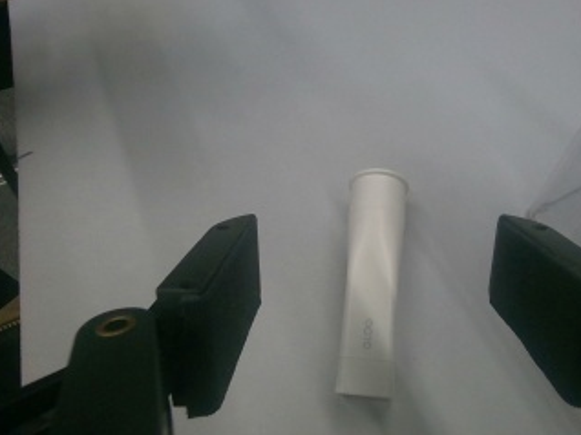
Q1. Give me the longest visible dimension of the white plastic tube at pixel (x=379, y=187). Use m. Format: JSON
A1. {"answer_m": 0.087}

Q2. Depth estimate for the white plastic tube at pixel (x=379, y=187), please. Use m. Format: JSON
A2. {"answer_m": 0.166}

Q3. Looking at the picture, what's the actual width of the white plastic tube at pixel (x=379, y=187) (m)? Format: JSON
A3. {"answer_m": 0.018}

